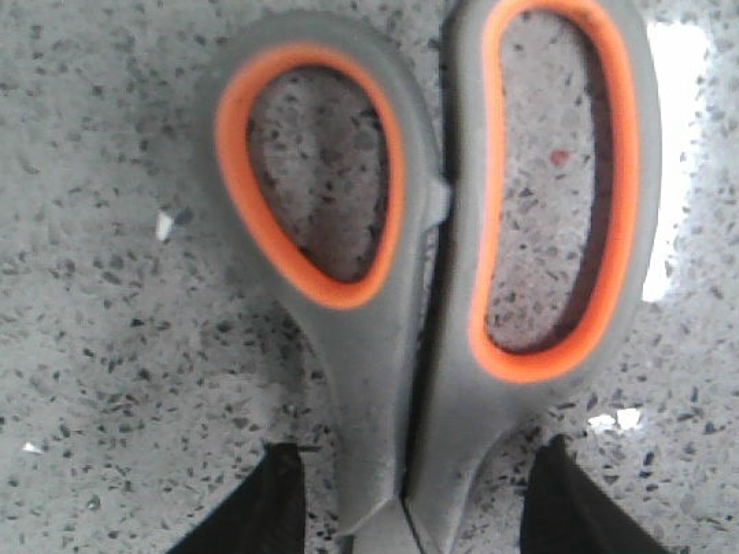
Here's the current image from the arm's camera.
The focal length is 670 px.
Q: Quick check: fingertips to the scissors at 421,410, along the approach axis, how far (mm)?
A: 12
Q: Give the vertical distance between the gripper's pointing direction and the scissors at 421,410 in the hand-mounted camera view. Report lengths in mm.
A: up by 9
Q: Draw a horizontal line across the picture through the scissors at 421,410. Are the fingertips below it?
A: yes
